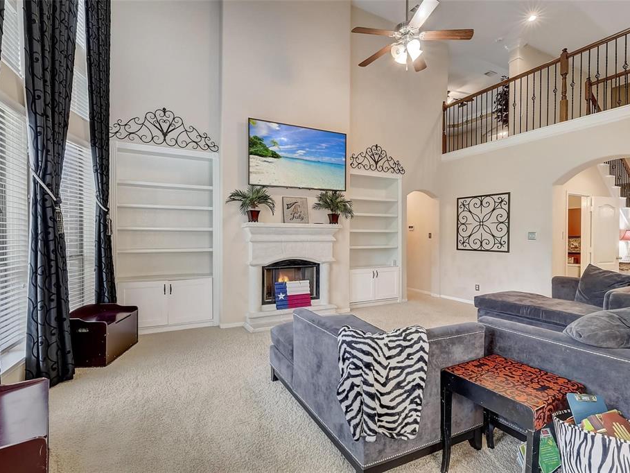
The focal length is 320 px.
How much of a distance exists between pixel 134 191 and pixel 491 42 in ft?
23.5

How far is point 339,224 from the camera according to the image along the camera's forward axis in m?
5.11

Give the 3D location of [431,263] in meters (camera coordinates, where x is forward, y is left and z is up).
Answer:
(6.80, -2.44, -0.56)

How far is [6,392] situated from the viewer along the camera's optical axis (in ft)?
4.85

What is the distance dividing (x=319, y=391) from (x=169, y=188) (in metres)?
3.63

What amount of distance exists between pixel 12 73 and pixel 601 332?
4.21 metres

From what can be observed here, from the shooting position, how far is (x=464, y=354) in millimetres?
1812

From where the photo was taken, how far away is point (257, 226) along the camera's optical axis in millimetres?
4398

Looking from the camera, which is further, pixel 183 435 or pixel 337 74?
pixel 337 74

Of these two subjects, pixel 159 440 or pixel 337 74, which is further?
pixel 337 74

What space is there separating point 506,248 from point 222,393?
5094 millimetres

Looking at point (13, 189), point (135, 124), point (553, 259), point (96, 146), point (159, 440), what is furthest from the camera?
point (553, 259)

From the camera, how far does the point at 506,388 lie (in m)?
1.54

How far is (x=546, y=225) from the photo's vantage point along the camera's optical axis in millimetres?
4981

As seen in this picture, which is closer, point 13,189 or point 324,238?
point 13,189

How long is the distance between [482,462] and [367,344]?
41.5 inches

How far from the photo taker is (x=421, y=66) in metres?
4.03

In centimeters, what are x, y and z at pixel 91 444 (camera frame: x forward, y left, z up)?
(191, 135, -125)

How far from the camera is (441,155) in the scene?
667cm

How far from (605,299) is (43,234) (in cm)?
517

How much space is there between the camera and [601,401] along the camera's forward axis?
1476 mm

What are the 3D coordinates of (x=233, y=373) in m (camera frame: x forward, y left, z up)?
(2.92, 0.75, -1.25)

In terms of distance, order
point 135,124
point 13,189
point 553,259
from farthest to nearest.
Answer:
point 553,259, point 135,124, point 13,189
